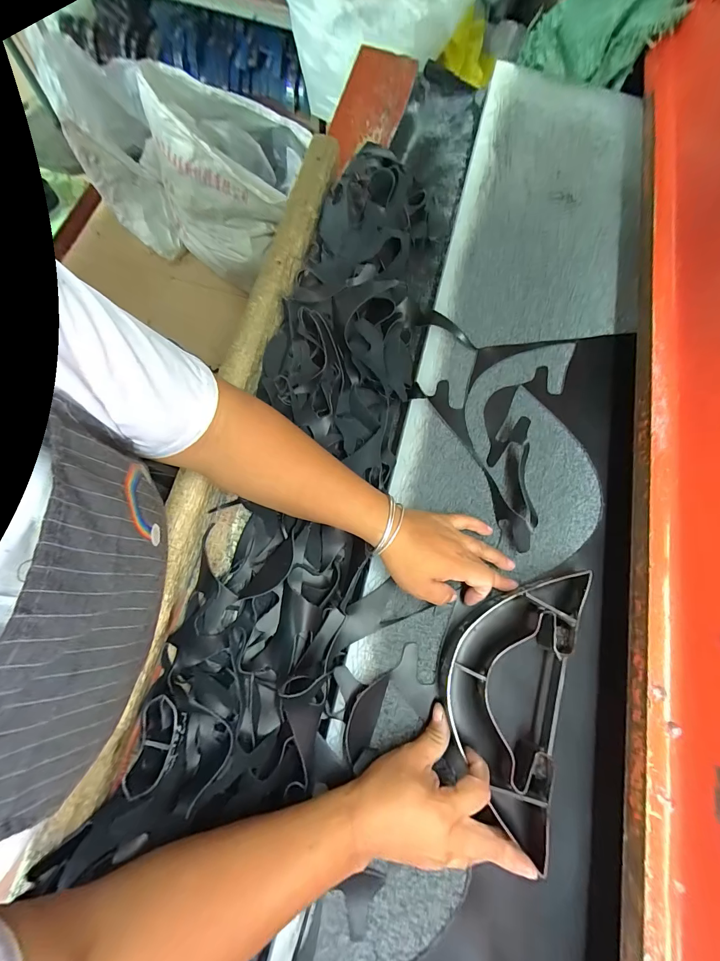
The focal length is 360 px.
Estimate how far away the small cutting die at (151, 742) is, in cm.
32.8
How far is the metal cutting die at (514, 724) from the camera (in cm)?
36.2
